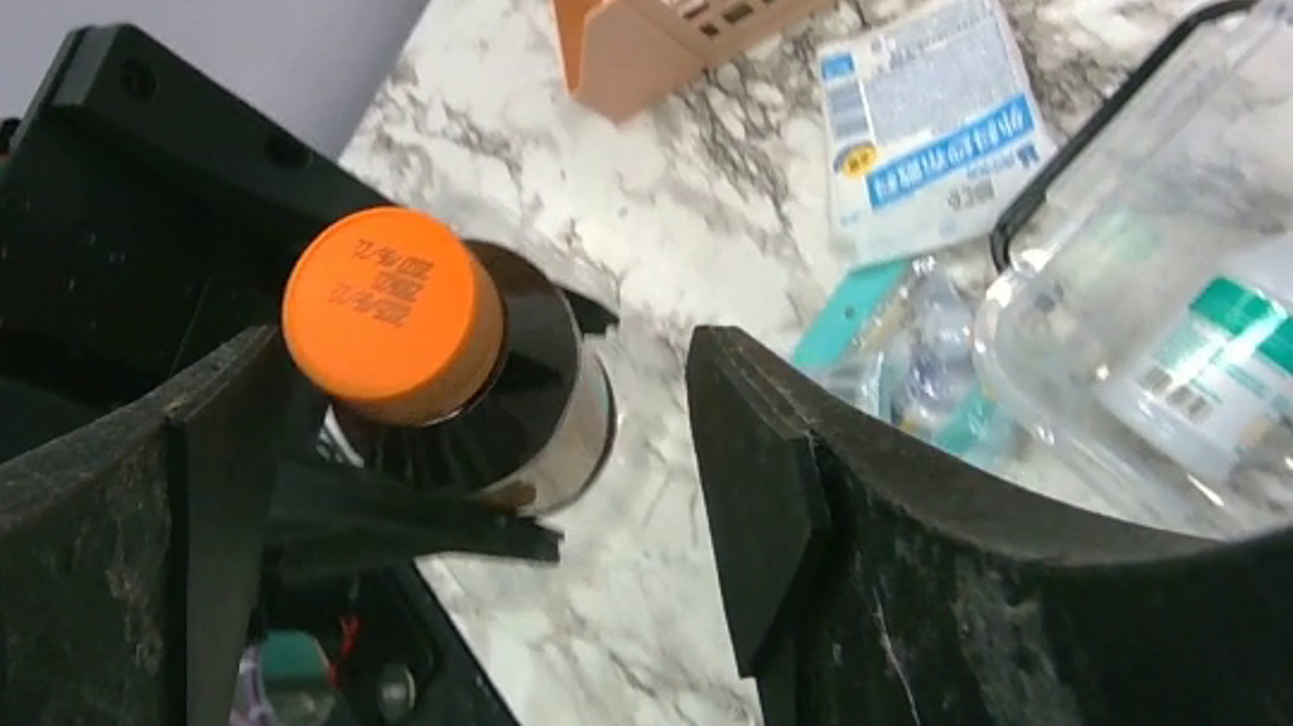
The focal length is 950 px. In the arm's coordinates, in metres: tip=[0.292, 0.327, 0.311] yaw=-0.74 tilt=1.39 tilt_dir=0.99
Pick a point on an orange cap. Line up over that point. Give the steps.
Orange cap: at (389, 310)
Where the gripper would land: (506, 349)
Gap right in the image ≈ 0.007 m (measured in the arm's xy plane; from this camera angle, the point appears left of the landing spot)
Gap up in the image ≈ -0.005 m (measured in the arm's xy plane; from this camera angle, the point appears above the landing spot)
Image right, in the arm's axes = (cos(yaw), sin(yaw)) = (cos(-0.74), sin(-0.74)) = (0.738, -0.674)
Image up, in the arm's axes = (-sin(yaw), cos(yaw)) = (0.674, 0.738)
Move = gap right * image right + gap up * image up = 0.007 * (0.738, -0.674) + (-0.005) * (0.674, 0.738) = (0.002, -0.008) m
Goal = tip + move = (0.292, 0.327) + (0.002, -0.008) = (0.294, 0.319) m
Length of the move = sqrt(0.002^2 + (-0.008)^2) = 0.008 m
Lined up before the move (within 0.02 m)? 0.008 < 0.02, so yes
